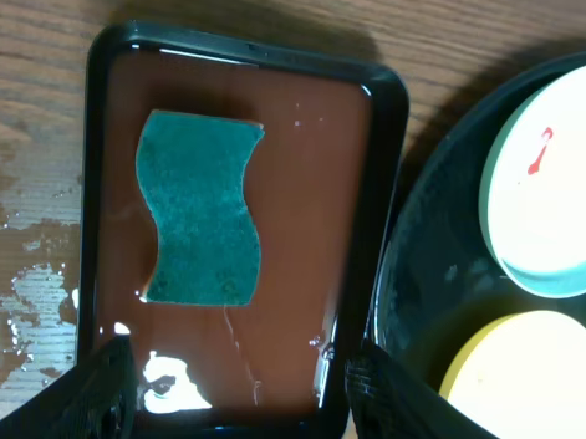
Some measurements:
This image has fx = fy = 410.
Q: Is the green sponge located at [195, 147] left or right of the robot hand? Format: JSON
A: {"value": "left"}
Q: Is the black tray located at [152, 36] left or right of the robot hand? Format: JSON
A: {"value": "left"}
Q: In the camera on the hand, the black tray located at [152, 36] is how much up or down from the gripper center line? Report lengths in millimetres. A rough figure will do. Format: JSON Count up as positive.
A: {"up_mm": 63}
